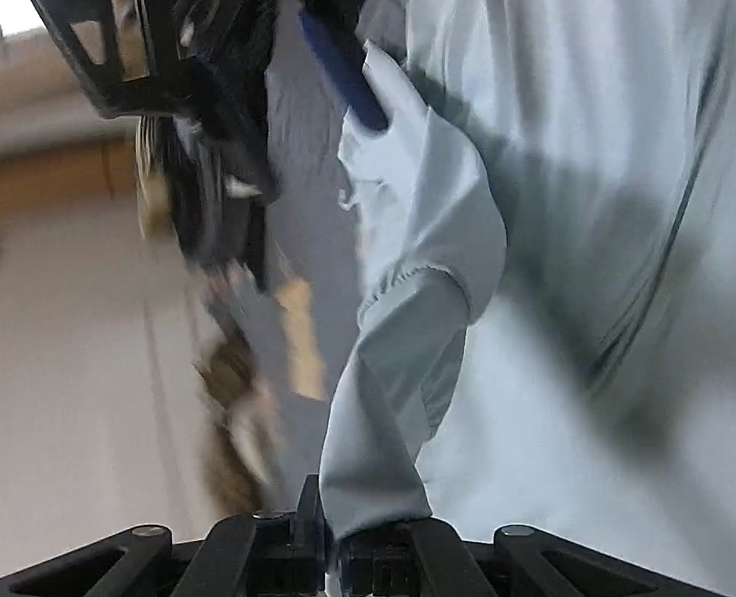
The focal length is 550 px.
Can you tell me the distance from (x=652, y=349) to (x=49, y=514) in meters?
1.93

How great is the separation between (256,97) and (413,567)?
81.0cm

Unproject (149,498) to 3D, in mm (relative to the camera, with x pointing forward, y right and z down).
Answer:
(1614, -707, 639)

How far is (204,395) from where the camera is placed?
1.81m

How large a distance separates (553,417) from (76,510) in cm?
180.4

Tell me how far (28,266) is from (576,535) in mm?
2389

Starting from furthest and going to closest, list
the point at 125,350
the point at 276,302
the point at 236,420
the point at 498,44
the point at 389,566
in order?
the point at 125,350 → the point at 236,420 → the point at 276,302 → the point at 498,44 → the point at 389,566

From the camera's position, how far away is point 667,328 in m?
0.18

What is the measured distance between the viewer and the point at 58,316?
1.94m

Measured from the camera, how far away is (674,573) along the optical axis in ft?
0.57

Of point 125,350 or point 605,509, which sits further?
point 125,350

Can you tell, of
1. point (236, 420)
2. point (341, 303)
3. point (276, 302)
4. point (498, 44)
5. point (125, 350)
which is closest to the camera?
point (498, 44)

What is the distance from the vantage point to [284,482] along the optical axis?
4.508ft

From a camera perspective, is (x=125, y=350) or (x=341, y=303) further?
(x=125, y=350)

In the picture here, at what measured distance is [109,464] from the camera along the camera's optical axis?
1659 millimetres

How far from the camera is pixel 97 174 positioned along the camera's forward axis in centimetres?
199.6

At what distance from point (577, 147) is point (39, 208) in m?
2.31

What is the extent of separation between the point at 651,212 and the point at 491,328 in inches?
5.19

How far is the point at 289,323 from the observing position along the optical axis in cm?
96.9

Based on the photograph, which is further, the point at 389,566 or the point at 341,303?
the point at 341,303

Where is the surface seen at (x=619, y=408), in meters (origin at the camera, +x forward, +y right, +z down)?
(0.204, 0.102, 0.042)

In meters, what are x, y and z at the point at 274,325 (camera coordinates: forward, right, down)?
(1.128, -0.191, 0.055)

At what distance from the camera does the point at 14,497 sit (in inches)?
61.10
